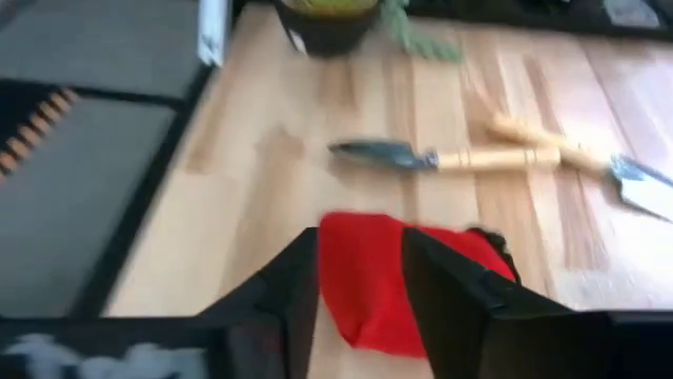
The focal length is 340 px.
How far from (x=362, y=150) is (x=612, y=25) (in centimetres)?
32.9

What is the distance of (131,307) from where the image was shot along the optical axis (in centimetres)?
20.1

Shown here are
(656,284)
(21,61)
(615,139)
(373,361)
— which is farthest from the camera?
(21,61)

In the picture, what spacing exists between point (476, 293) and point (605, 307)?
213 millimetres

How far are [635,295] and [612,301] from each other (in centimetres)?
1.7

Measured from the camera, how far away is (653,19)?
36.4 cm

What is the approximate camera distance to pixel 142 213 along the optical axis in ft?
0.774

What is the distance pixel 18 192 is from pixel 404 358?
28.3cm

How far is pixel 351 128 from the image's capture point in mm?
288

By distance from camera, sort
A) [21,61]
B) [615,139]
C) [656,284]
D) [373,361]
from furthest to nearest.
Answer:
[21,61]
[615,139]
[656,284]
[373,361]

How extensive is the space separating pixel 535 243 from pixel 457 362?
0.200 m

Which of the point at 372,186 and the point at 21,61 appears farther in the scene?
the point at 21,61

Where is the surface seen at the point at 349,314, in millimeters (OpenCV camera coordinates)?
(7, 60, 161)

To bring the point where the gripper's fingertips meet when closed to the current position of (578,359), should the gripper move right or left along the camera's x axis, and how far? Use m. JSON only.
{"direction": "right", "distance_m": 0.018}

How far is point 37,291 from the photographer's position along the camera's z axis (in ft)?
0.667

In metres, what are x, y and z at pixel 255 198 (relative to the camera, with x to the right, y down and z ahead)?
(-0.057, 0.008, 0.247)

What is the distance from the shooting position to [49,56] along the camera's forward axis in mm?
322

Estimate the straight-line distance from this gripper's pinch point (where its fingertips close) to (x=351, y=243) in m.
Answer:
0.067

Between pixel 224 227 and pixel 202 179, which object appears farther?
pixel 202 179

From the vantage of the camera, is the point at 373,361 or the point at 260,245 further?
the point at 260,245

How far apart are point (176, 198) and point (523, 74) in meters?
0.336

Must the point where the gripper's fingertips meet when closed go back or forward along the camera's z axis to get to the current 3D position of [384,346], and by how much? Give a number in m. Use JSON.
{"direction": "forward", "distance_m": 0.049}

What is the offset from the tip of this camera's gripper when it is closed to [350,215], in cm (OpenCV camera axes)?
(-0.2, -0.3, 8.0)

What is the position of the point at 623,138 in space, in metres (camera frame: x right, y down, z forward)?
(0.251, -0.042, 0.296)

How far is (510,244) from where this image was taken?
0.234 m

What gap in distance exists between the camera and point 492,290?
6.6 centimetres

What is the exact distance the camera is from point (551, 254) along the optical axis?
0.760ft
